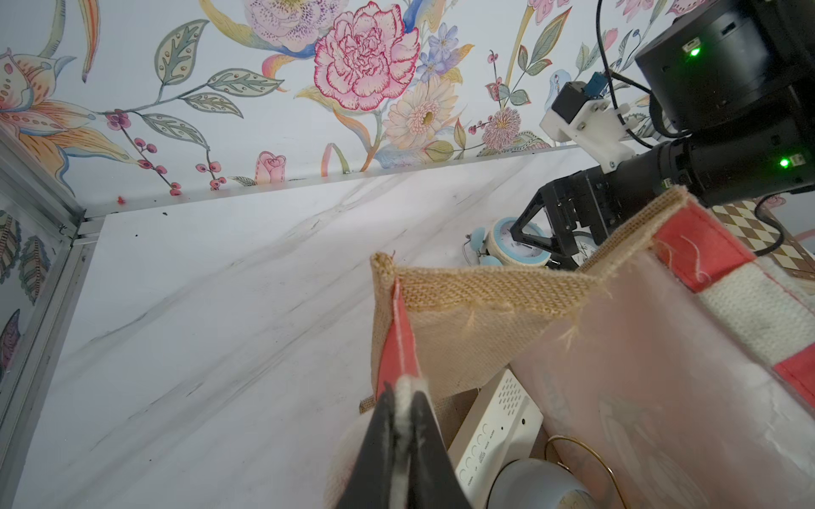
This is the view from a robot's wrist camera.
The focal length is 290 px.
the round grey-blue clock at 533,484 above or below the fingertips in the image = Below.
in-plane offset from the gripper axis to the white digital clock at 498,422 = 8.2 centimeters right; 15.2 centimeters down.
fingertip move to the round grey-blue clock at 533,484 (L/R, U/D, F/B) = 9.6 centimeters right; 15.4 centimeters down; 5.3 centimeters forward.
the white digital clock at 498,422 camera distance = 24.9 centimeters.
